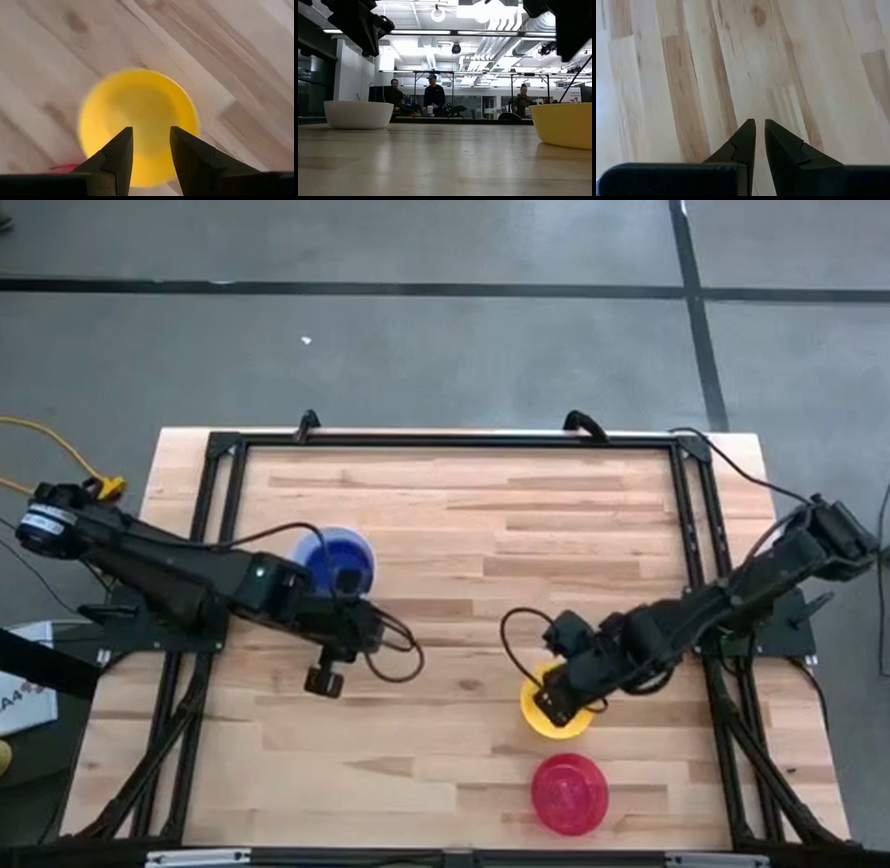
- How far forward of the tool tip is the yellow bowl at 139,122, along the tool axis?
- 11.0 centimetres
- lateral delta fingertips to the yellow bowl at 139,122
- 0.9 centimetres to the left
